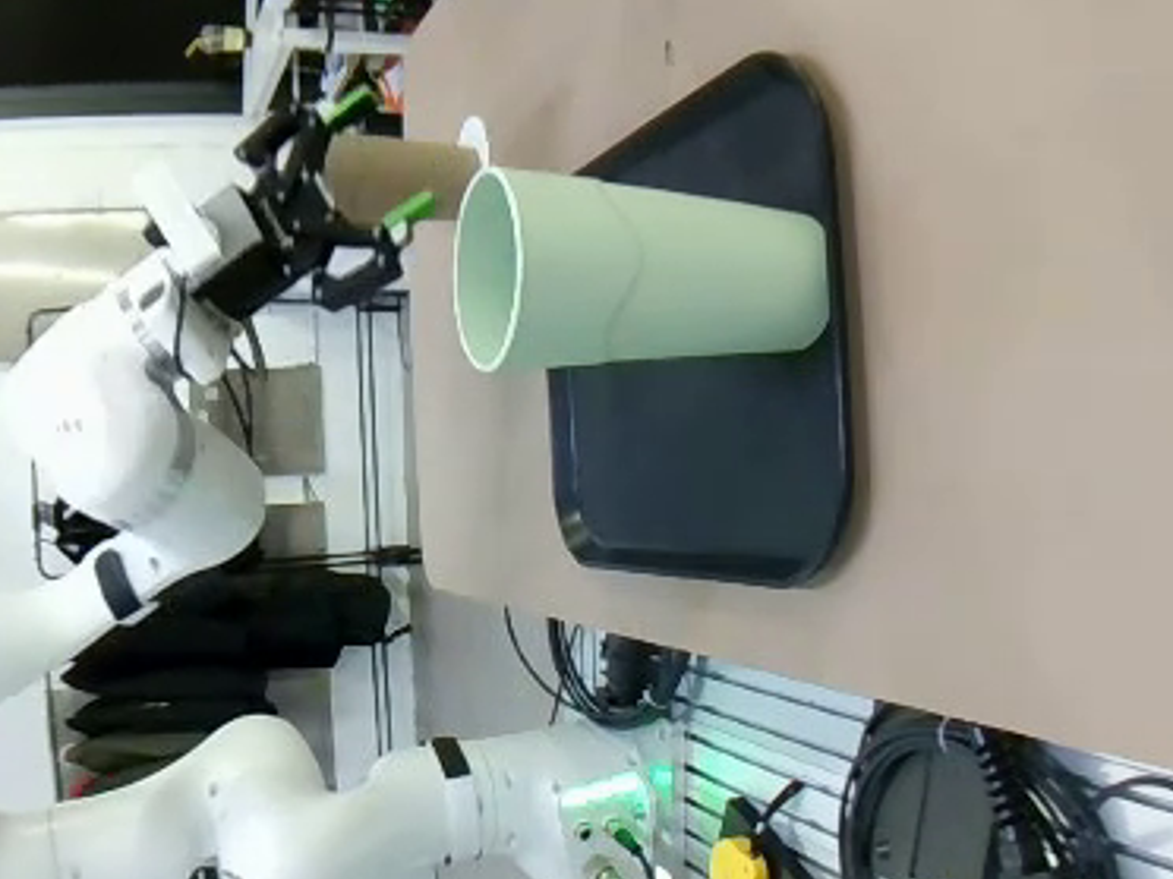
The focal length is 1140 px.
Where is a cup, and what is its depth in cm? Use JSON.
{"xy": [575, 269], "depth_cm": 43.9}
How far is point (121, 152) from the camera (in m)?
3.81
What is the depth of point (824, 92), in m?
0.48
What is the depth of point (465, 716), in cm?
402.1
